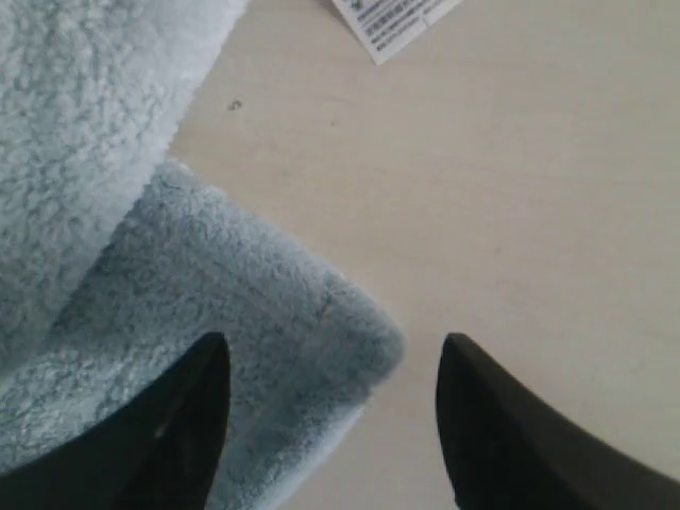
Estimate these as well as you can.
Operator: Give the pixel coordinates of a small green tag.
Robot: I don't see a small green tag.
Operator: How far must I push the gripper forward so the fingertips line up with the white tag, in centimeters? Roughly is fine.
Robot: 3 cm.
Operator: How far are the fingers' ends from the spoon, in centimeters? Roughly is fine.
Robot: I can't tell, because I don't see any spoon.
